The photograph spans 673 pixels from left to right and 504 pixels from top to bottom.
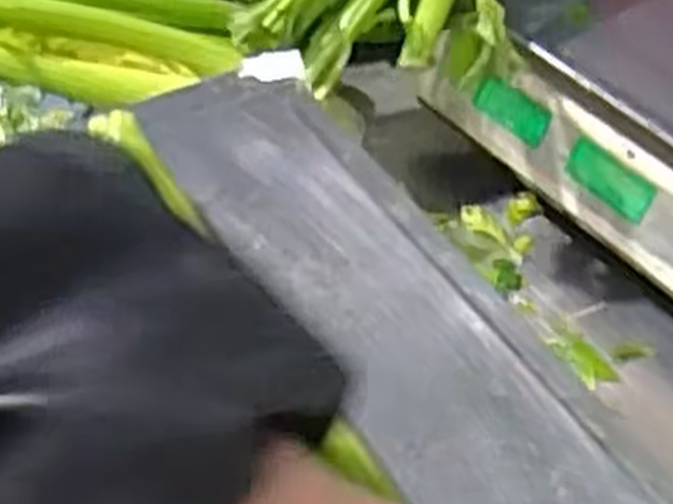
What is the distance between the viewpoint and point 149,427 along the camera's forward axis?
208 mm

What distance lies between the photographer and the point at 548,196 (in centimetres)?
69.1

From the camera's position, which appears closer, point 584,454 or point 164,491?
point 164,491

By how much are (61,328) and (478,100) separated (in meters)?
0.522

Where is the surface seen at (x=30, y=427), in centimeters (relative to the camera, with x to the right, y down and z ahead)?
(-5.5, 3.1, 20.4)

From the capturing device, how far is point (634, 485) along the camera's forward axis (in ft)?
1.234

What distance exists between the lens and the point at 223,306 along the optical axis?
0.228m

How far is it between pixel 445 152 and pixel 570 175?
0.481 ft

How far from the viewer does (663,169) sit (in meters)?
0.621

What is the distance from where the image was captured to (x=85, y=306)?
22.1 cm

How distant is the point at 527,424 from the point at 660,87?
1.127 feet

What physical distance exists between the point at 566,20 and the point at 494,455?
15.82 inches

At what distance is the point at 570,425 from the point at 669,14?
0.411 meters

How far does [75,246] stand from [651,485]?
9.06 inches

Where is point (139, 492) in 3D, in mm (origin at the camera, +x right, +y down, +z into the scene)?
(-35, 43, 202)

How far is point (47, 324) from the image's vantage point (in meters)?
0.217

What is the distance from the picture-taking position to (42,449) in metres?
0.203

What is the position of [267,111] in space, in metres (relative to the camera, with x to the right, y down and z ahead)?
(-0.031, -0.064, 0.515)

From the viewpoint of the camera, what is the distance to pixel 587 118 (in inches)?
26.11
